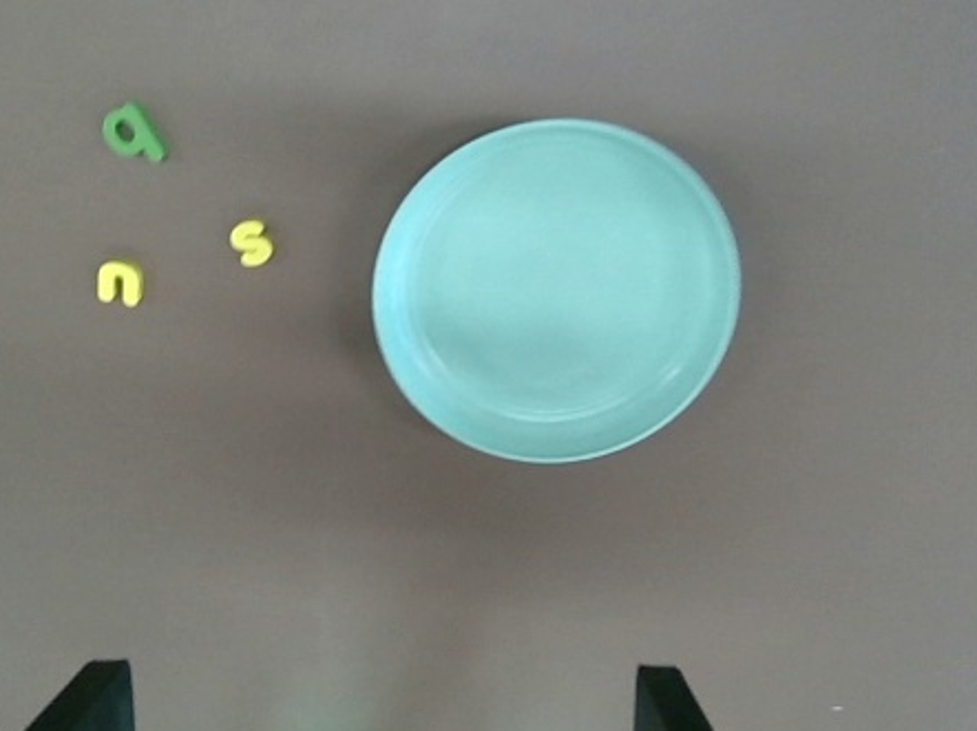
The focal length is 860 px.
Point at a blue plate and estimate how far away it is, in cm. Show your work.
Position in the image: (555, 299)
Edges: (374, 291), (739, 291)
Size in pixels = 739 − 374 = 365 px
Real size ≈ 19.9 cm
Depth = focal length × real size ÷ size in pixels = 860 × 19.9 ÷ 365 = 46.9 cm
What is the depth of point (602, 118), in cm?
45.1
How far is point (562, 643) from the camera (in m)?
0.593
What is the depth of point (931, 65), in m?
0.434
